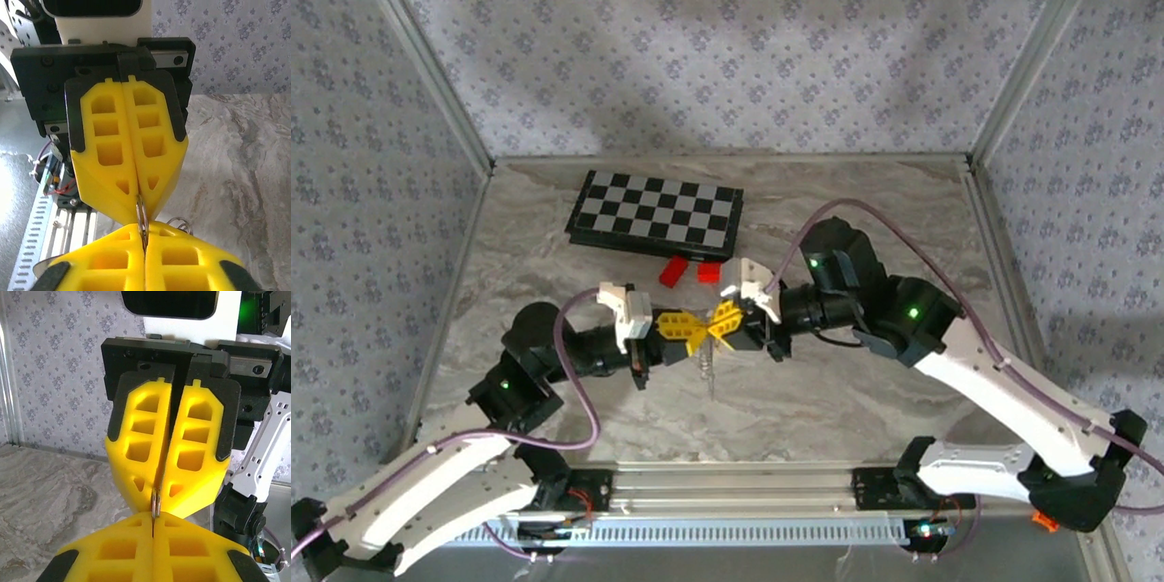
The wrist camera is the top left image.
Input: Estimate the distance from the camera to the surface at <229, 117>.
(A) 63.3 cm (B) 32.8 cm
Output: (A)
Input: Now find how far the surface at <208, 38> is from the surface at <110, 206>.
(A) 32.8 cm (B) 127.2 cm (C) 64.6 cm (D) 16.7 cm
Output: (C)
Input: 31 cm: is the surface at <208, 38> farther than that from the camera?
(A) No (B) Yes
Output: (B)
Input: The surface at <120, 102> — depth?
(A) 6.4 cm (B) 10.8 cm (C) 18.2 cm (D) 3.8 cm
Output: (B)
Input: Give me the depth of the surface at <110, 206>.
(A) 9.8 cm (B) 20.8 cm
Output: (A)
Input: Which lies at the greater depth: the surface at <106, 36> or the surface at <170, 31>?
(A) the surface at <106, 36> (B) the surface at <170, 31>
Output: (B)
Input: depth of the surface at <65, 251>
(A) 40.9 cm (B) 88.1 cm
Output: (A)
